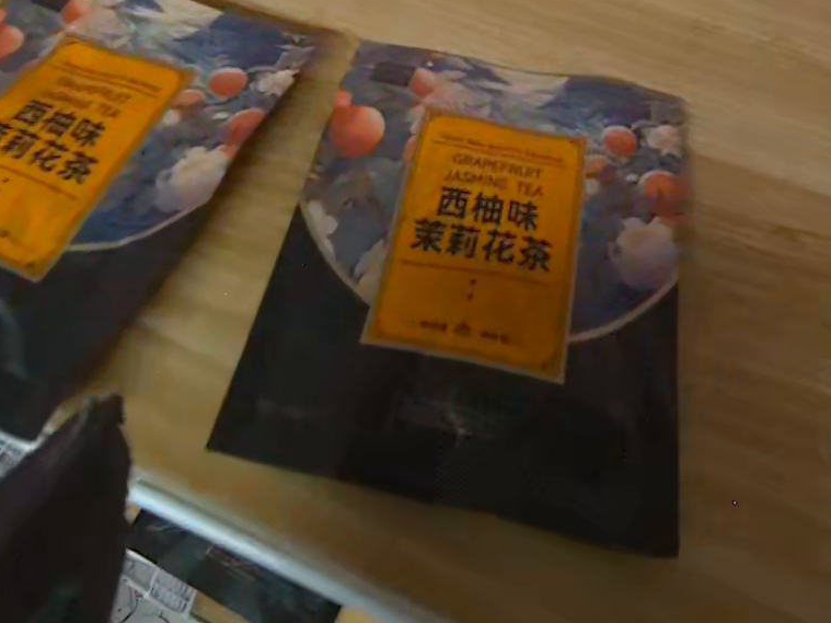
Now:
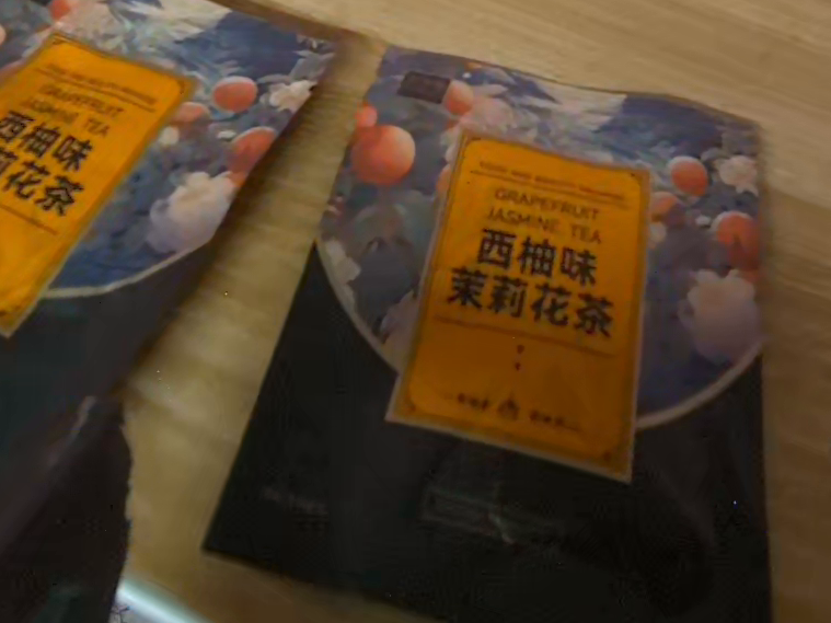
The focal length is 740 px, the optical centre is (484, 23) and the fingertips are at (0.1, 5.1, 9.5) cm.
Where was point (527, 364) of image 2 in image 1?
[478, 294]
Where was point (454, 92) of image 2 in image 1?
[419, 77]
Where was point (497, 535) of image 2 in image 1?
[453, 429]
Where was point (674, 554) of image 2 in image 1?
[598, 439]
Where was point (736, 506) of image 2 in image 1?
[651, 402]
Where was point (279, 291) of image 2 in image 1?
[268, 244]
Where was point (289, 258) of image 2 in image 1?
[276, 217]
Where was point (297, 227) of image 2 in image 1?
[283, 191]
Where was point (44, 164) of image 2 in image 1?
[63, 143]
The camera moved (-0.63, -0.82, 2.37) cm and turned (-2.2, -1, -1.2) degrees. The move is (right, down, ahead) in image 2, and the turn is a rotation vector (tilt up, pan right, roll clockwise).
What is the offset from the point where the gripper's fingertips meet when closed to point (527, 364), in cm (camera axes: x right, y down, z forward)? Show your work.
In image 1: (478, 294)
Lens distortion: small
Corrected for the turn = (478, 294) rotated by (2.2, 1, 1.2) degrees = (486, 262)
Parallax in y = 262 - 364 = -102 px
Pixels from centre = 262 - 23 = 239 px
Depth = (focal length * move down - pixels from centre * move ahead) / parallax = (740 * (-0.82) - 239 * 2.37) / (-102) = (-606.8 - 566.43) / (-102) = -1173.23 / (-102) = 11.5 cm
Right of the camera ~ 0.7 cm
Down from the camera ~ 4.9 cm
From the fingertips = (right, down, depth) - fingertips = (0.7, 4.9, 11.5) - (0.1, 5.1, 9.5) = (0.6, -0.2, 2.0) cm
Would the fingertips close on that exact spot? no
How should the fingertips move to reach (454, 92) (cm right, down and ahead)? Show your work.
In image 1: (419, 77)
Lens distortion: small
Corrected for the turn = (419, 77) rotated by (2.2, 1, 1.2) degrees = (431, 47)
Parallax in y = 47 - 92 = -45 px
Pixels from centre = 47 - 23 = 24 px
Depth = (focal length * move down - pixels from centre * move ahead) / parallax = (740 * (-0.82) - 24 * 2.37) / (-45) = (-606.8 - 56.88) / (-45) = -663.68 / (-45) = 14.7 cm
Right of the camera = (x - centre x) * depth / focal length = (454 - 484) * 14.7 / 740 = -0.6 cm
Down from the camera = (y - centre y) * depth / focal length = (92 - 23) * 14.7 / 740 = 1.4 cm
From the fingertips = (right, down, depth) - fingertips = (-0.6, 1.4, 14.7) - (0.1, 5.1, 9.5) = (-0.7, -3.7, 5.2) cm
Would the fingertips close on that exact spot? no
